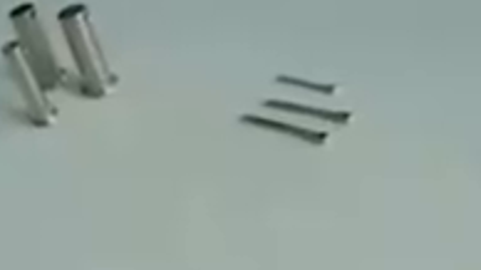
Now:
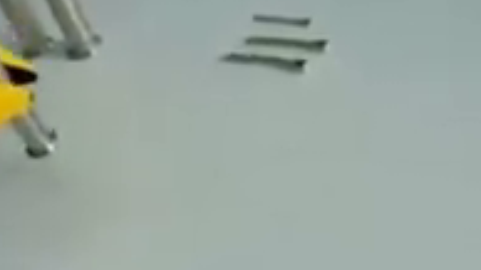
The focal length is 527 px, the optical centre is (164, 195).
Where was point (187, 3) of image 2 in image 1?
[208, 50]
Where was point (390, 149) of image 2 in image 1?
[401, 235]
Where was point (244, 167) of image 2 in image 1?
[256, 239]
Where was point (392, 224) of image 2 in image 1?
out of view
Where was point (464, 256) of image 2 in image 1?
out of view
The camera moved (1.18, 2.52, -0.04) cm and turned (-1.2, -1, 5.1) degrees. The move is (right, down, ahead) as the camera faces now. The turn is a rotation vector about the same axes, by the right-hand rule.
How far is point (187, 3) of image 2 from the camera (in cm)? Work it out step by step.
In image 1: (208, 50)
Lens distortion: too large to triangulate
Estimated depth ≈ 36.7 cm
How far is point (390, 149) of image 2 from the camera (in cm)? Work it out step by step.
In image 1: (401, 235)
Lens distortion: too large to triangulate
Estimated depth ≈ 22.9 cm
